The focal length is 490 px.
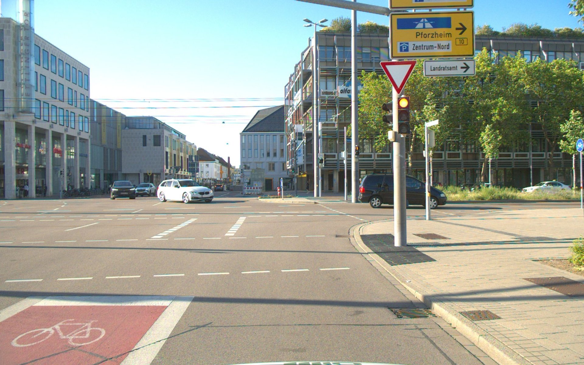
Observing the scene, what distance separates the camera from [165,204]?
94.2 feet

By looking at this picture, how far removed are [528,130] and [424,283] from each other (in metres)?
69.7

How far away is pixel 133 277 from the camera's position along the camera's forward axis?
7.72 meters

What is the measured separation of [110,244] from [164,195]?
68.6 ft

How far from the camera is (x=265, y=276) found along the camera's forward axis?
7.82m

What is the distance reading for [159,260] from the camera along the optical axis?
30.4ft

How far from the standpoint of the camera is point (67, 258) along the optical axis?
31.0 ft

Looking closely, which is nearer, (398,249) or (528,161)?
(398,249)

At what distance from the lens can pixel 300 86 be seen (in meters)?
69.6

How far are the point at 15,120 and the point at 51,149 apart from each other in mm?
10354

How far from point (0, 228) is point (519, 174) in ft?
237

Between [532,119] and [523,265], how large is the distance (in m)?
61.1

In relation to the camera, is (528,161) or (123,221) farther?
(528,161)

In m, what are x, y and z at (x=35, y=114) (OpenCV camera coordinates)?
(-33.15, -7.89, 62.38)

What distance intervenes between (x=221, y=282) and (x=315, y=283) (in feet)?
4.66

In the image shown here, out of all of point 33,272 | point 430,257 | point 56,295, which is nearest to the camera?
point 56,295

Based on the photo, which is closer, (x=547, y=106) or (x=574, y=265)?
(x=574, y=265)

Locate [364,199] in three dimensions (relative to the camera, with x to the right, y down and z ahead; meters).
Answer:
(3.52, 0.98, 25.68)

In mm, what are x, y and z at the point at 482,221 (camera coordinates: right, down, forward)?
(6419, 1385, 16966)

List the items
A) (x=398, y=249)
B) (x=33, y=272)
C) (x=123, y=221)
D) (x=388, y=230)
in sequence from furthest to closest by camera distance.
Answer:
(x=123, y=221)
(x=388, y=230)
(x=398, y=249)
(x=33, y=272)

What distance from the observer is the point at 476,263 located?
8592mm

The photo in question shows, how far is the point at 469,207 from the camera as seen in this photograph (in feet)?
84.3

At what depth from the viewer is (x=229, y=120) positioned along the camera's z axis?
36.8 m
